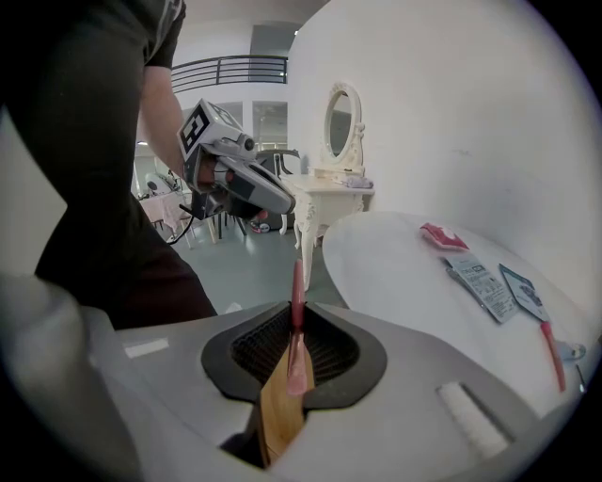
- the slim pink stick located at column 296, row 312 depth value: 10.7 centimetres
- closer one (the spot at column 403, row 313, the spot at column 309, row 107): the spot at column 403, row 313
- the spot at column 333, row 226 z distance from camera: 31.5 centimetres
- depth to the spot at column 230, row 272: 127.3 centimetres
